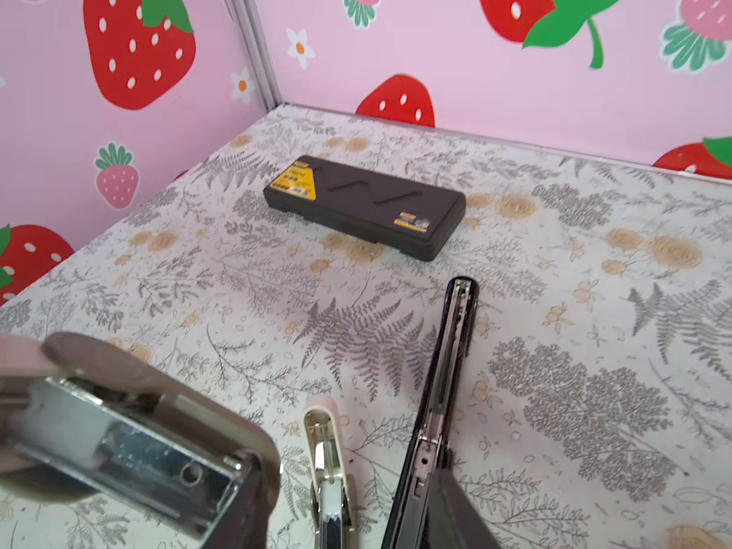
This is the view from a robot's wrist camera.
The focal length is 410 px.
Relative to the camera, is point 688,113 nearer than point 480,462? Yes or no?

No.

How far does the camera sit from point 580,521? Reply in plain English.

Its depth is about 26.0 cm.

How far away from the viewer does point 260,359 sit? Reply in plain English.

That's 37.9 cm.

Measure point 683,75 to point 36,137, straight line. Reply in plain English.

Around 77.6 cm, point to point.

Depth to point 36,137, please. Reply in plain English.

Somewhere near 52.4 cm.

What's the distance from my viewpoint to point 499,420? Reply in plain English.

30.9 cm or so.

